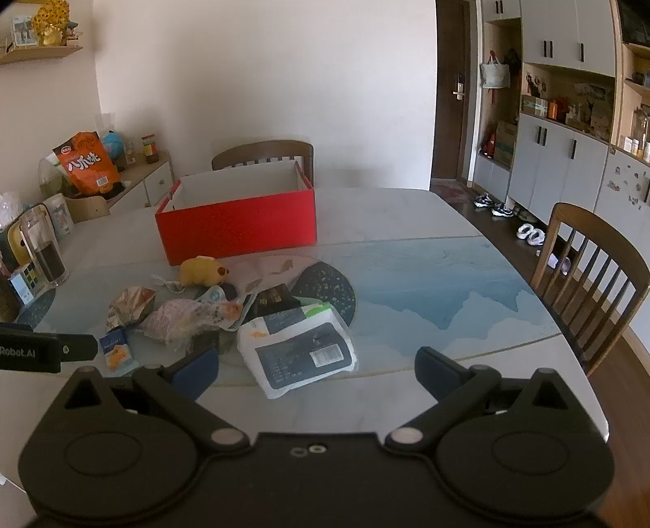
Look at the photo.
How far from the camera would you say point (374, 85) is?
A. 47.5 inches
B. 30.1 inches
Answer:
A.
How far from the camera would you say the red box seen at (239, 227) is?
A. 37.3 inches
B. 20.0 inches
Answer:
B.
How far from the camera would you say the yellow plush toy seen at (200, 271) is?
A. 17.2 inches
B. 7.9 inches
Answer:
A.
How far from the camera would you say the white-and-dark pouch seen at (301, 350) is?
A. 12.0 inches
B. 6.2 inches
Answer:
A.
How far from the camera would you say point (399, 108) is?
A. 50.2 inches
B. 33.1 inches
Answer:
A.
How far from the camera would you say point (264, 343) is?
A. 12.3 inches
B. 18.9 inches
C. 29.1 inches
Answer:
A.
